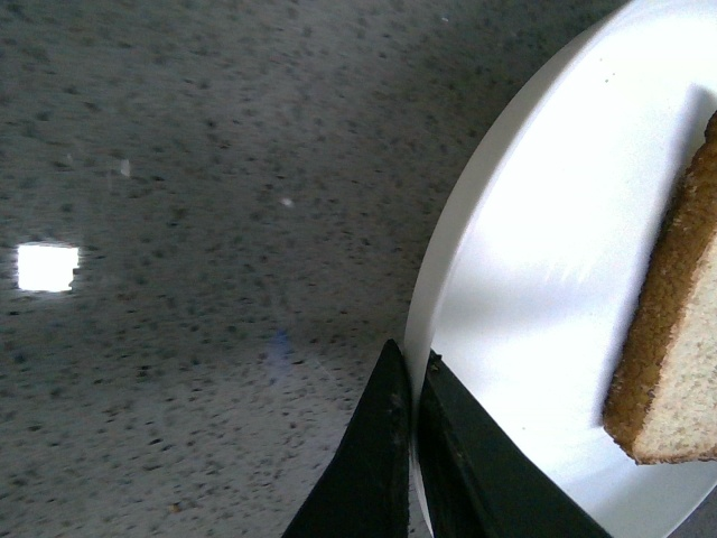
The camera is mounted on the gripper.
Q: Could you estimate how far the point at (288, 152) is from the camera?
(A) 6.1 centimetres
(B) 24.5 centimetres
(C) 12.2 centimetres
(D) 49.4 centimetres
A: (C)
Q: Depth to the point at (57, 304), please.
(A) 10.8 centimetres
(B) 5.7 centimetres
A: (A)
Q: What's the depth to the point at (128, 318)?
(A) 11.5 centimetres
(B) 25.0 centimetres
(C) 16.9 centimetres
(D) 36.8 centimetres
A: (A)
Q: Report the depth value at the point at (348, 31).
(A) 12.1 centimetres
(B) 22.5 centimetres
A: (A)
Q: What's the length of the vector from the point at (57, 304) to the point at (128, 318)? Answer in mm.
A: 16 millimetres.
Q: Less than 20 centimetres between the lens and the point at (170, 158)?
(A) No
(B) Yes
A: (B)
